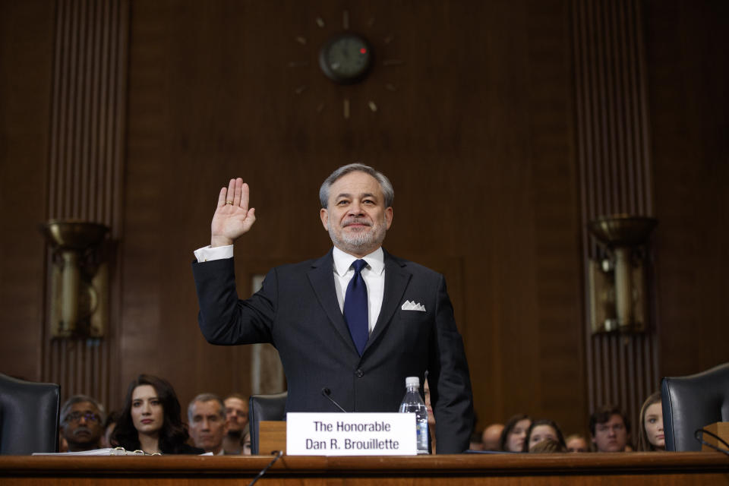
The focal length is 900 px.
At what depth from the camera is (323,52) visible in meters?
7.07

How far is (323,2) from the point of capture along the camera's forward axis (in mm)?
7223

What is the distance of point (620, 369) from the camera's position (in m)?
6.75

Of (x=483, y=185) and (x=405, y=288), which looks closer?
(x=405, y=288)

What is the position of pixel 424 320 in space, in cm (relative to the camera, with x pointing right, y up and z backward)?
(18, -23, -266)

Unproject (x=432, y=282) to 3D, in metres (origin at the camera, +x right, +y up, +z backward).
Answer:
(0.21, -0.12, -2.74)

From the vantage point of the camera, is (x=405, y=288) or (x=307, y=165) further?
(x=307, y=165)

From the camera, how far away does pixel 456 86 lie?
7145 mm

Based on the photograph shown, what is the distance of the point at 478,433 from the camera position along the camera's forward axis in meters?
6.15

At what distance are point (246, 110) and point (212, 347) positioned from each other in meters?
1.86

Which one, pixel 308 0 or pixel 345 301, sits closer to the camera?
pixel 345 301

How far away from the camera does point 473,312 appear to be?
6887mm

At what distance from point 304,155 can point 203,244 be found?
1.05 m

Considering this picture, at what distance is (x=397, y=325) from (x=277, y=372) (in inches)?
168

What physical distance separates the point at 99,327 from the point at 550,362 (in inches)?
133

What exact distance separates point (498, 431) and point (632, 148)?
8.55ft

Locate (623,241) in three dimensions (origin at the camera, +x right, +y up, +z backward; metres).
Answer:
(1.91, 0.01, -6.66)

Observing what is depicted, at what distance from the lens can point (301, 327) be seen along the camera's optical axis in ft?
8.66

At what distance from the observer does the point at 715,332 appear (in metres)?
6.83

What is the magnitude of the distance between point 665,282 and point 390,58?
274 cm

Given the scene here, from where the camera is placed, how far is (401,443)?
6.40 feet
